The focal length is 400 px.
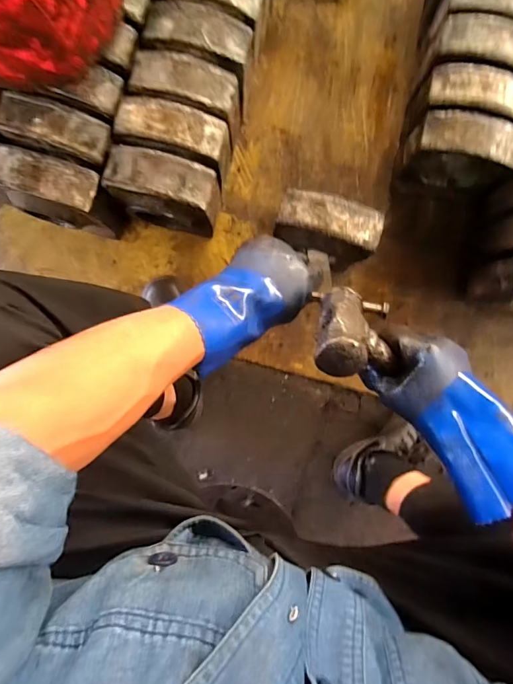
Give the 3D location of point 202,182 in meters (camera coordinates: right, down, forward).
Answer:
(-0.079, -0.239, 0.581)

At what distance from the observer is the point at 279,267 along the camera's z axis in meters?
0.44

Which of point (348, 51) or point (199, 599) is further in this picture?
point (348, 51)

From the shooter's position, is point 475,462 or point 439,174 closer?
point 475,462

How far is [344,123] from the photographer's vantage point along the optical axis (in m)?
0.76

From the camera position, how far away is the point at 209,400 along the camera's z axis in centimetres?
76.4

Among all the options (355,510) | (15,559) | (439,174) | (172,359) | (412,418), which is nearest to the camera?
(15,559)

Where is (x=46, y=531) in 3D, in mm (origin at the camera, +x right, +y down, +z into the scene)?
(-109, 98, 223)

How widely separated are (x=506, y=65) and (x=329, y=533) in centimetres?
86.7

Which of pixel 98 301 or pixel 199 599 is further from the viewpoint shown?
pixel 98 301

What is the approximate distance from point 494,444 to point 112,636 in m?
0.32

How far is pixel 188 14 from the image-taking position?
1.854ft

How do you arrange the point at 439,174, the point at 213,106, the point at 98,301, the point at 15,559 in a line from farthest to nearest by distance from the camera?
the point at 439,174
the point at 213,106
the point at 98,301
the point at 15,559

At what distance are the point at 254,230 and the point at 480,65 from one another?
0.45 m

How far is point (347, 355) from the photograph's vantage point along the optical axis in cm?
35.2

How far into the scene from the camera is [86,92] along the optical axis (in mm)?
574

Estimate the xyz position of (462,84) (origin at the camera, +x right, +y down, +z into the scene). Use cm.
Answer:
(31.8, -39.7, 57.2)

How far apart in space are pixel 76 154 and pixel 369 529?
842 millimetres

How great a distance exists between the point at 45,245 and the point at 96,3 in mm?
419

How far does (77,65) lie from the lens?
0.54 meters

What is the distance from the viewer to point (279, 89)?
0.76 m

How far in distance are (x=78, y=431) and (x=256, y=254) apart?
0.881 feet

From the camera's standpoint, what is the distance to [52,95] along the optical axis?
56.5 cm
